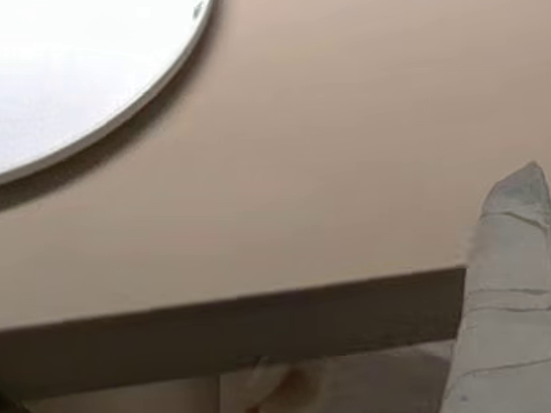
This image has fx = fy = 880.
The surface at (295,240) has a depth from the camera of 37 cm.
Along the camera's viewing axis, the surface at (535,18) is 42 cm out.
The real-world distance between the surface at (535,18) and the surface at (266,161) is approximately 15 cm.
The estimated depth of the surface at (330,207) from the camera is 38 cm.
